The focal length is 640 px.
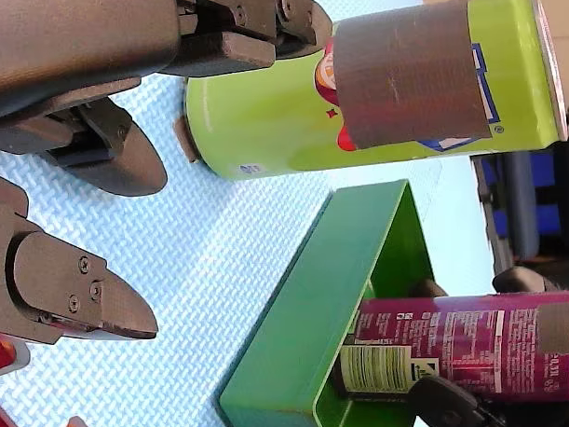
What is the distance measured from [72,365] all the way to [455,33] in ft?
0.52

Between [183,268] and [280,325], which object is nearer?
[183,268]

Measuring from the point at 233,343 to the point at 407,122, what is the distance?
0.12 m

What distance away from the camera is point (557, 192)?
6.897ft

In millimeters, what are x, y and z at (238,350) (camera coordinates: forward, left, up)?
(255, 19, -56)

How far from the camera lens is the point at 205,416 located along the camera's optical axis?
231mm

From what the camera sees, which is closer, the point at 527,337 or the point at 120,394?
the point at 120,394

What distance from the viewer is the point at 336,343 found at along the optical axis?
23.8 centimetres

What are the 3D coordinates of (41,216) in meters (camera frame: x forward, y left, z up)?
(0.174, 0.071, 0.000)

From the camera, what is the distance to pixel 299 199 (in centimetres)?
31.1

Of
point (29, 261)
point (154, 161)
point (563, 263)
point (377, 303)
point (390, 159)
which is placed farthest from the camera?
point (563, 263)

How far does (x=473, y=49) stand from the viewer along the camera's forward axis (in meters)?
0.18

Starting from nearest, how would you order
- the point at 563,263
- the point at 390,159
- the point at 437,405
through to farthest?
1. the point at 390,159
2. the point at 437,405
3. the point at 563,263

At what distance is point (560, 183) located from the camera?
206.6cm

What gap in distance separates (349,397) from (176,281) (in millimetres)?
136

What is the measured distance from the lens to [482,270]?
2.271 ft

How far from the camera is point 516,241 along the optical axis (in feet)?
6.16

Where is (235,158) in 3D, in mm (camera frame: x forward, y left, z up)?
(233, 18, 20)

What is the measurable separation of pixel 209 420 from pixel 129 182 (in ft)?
0.36

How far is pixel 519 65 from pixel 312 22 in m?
0.07

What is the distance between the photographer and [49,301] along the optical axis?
0.10 m

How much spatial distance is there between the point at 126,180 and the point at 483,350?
0.555ft

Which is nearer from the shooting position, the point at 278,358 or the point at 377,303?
the point at 278,358
